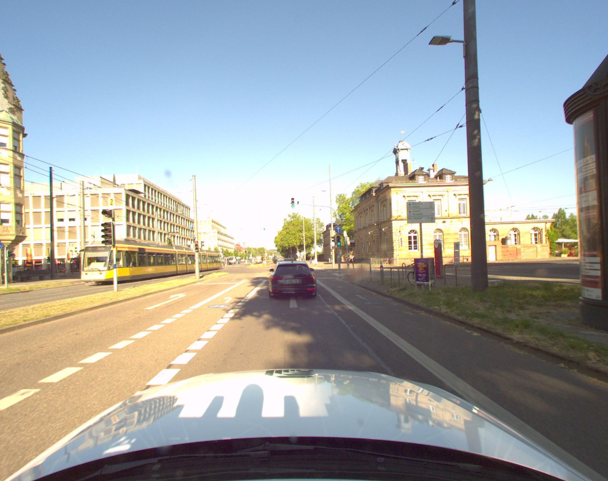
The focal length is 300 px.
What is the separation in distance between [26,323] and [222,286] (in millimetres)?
10226

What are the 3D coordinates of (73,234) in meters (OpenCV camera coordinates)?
(-54.53, -1.34, 66.57)

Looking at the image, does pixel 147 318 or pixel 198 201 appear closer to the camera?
pixel 147 318

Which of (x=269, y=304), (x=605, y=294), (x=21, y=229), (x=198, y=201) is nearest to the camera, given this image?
(x=605, y=294)

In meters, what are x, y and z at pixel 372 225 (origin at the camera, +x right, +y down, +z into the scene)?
(10.15, -2.16, 45.96)

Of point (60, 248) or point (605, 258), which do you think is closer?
point (605, 258)

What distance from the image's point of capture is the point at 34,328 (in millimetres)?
6295

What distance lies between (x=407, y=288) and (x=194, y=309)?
26.9 ft

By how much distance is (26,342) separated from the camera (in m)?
5.17

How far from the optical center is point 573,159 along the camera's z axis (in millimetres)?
6221

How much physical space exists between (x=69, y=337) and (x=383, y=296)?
31.7 ft

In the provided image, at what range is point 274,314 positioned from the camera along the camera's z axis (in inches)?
316

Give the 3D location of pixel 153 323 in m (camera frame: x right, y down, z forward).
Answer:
(-3.69, 1.99, 6.88)

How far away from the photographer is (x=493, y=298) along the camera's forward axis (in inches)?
339

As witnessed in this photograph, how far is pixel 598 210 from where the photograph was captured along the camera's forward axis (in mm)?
5690

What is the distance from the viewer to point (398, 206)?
39681 millimetres

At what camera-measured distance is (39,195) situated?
66.4m

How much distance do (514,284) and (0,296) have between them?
24074 millimetres

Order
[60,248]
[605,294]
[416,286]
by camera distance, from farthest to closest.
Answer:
[60,248]
[416,286]
[605,294]

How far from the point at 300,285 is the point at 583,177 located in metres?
7.58

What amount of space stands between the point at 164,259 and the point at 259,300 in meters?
22.3

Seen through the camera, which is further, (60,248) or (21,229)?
(60,248)

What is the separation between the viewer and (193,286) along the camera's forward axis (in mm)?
17356
